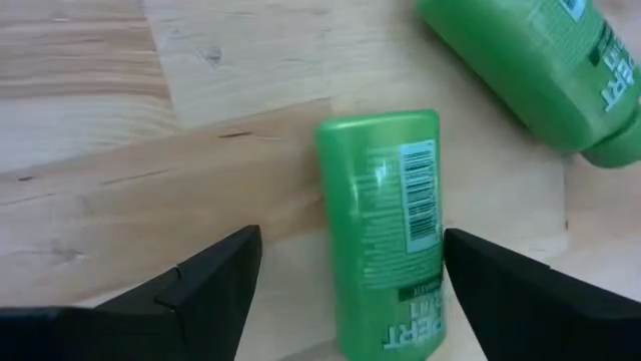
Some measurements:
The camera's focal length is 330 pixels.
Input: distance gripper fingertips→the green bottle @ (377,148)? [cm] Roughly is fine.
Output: roughly 4 cm
